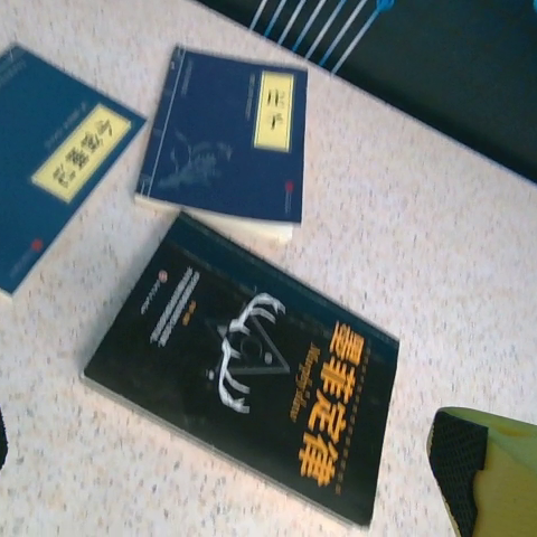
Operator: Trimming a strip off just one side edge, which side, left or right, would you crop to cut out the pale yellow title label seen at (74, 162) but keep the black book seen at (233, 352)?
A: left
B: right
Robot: A: left
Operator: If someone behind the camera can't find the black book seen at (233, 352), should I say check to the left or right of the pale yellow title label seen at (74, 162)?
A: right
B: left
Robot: A: right
